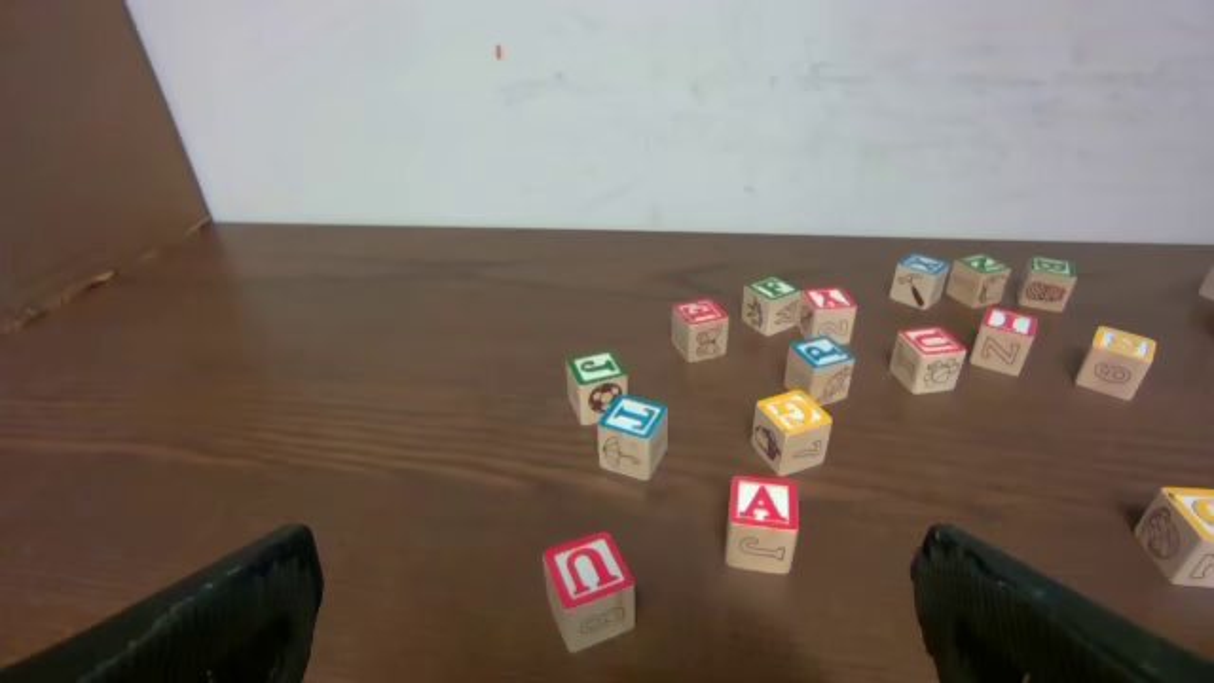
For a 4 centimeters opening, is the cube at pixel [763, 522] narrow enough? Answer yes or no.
Yes.

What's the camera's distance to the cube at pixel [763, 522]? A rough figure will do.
11 inches.

